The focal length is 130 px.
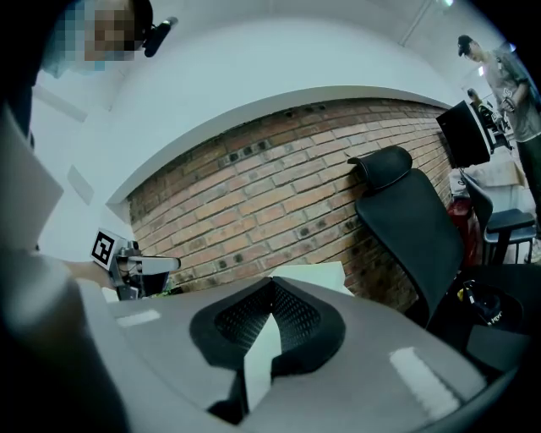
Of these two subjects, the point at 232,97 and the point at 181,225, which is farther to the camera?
the point at 181,225

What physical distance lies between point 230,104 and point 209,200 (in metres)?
0.394

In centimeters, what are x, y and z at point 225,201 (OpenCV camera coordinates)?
(-19.9, -5.2, 51.3)

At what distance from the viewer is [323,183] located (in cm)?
50.7

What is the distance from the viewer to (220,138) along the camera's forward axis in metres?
0.522

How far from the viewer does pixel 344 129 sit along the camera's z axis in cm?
51.5

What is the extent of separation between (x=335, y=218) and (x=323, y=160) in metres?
0.257

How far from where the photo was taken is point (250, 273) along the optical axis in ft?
1.622

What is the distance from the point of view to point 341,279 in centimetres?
30.0

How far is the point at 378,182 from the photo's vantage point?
35.8 centimetres

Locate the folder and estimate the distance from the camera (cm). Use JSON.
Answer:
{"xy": [314, 272], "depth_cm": 33.5}

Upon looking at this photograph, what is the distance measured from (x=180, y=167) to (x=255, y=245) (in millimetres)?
518

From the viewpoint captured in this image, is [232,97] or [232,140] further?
[232,140]

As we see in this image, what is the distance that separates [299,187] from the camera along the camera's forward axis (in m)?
0.508

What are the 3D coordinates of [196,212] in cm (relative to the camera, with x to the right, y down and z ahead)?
(-33.6, -0.7, 51.3)

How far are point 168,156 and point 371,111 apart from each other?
1.096 meters

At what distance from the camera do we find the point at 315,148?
1.689 ft
